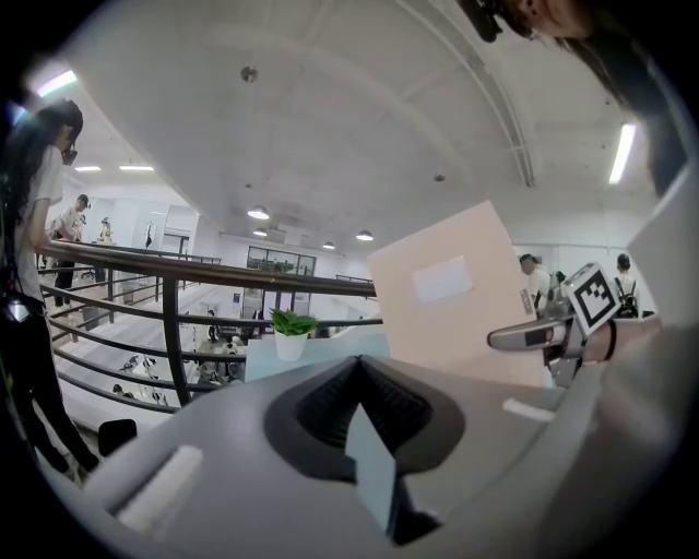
Taking depth into account, the surface at (392,297) and the surface at (220,245) are 702 centimeters apart.
Relative to the camera, the surface at (306,265) is deeper than the surface at (255,138) by 453 centimeters.
Of the two, the surface at (274,211) and the surface at (392,297), the farther is the surface at (274,211).
In this image, the depth of the surface at (220,245) is roughly 507 centimeters.
Seen from the camera, of the surface at (489,266) and the surface at (246,168) the further one is the surface at (246,168).
The distance separating the surface at (306,265) and the surface at (246,168) is roughly 433 centimeters.
